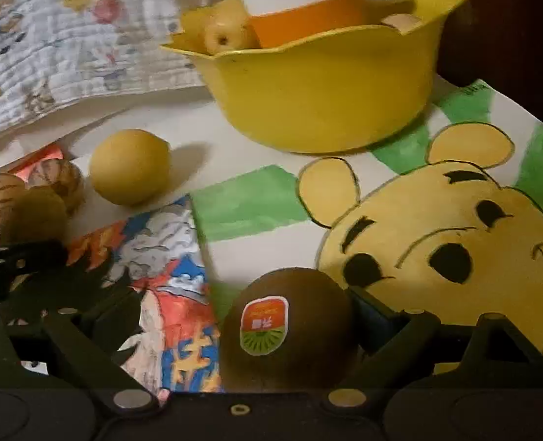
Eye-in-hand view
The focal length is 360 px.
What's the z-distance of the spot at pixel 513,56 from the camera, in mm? ~263 mm
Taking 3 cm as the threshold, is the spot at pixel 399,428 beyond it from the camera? yes
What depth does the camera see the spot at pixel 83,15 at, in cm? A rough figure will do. ~25 cm
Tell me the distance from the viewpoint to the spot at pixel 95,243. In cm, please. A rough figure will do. ~24 cm
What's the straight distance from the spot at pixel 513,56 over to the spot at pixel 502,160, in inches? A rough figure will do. ~6 in
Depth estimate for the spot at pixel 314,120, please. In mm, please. ~214 mm
